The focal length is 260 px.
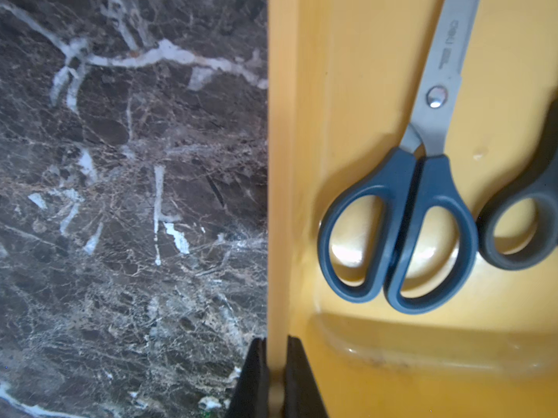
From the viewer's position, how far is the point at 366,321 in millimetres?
146

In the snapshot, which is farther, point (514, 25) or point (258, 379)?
point (514, 25)

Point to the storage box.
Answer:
[278,173]

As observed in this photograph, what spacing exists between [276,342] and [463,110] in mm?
113

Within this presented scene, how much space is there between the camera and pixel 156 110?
0.389 feet

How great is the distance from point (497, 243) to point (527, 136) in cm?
4.7

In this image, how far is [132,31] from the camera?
10.8cm

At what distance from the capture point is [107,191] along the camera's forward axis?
0.442 ft

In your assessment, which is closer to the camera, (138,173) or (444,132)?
(444,132)

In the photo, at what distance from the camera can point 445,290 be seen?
128mm

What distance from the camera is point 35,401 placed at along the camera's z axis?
0.202 metres

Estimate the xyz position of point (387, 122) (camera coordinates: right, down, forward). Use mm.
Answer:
(47, -35, 113)

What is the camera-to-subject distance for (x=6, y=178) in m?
0.138

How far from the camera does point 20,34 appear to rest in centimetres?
11.3

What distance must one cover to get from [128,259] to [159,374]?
0.274 ft

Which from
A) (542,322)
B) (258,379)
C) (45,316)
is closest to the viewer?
(258,379)

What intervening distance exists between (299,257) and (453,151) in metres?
0.083

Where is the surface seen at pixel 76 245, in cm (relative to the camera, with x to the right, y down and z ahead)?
(-11.6, 1.9, 14.8)
